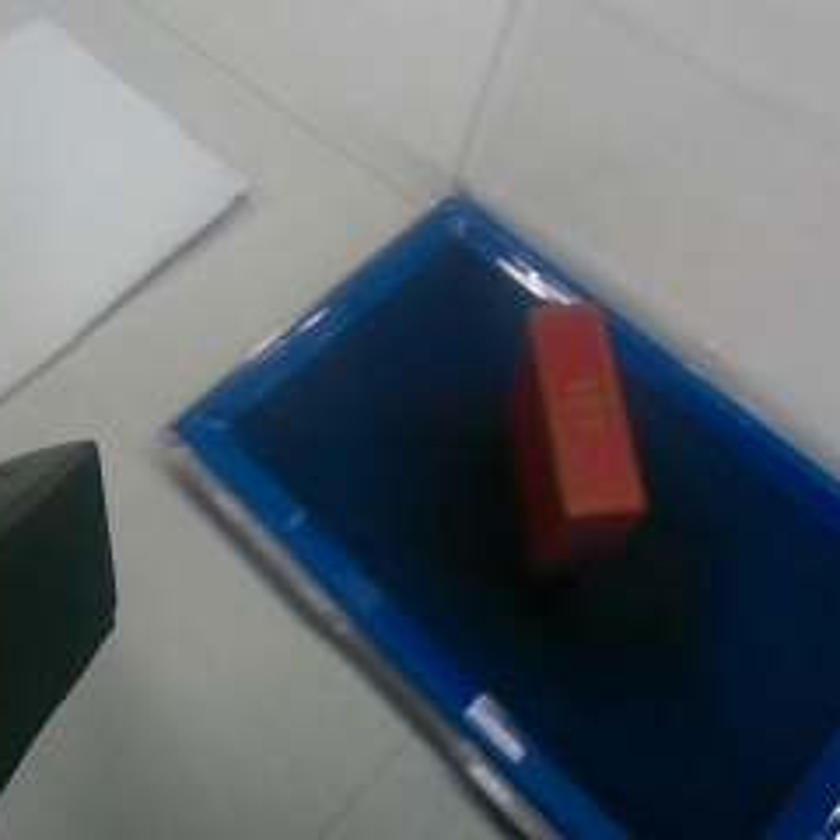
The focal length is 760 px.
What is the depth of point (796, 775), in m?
0.124
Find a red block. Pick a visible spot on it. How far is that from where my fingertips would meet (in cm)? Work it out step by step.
Where the fingertips would meet: at (475, 463), depth ≈ 11.2 cm
Red block: at (575, 435), depth ≈ 10.3 cm
Ahead = object depth - fingertip depth = 10.3 - 11.2 = -0.9 cm
Right of the fingertips ≈ 1.3 cm
Down from the fingertips ≈ -0.4 cm
Distance = sqrt(ahead^2 + right^2 + down^2) = sqrt((-0.9)^2 + 1.3^2 + (-0.4)^2) = 1.6 cm
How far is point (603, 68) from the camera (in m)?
0.212
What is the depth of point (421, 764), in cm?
14.0
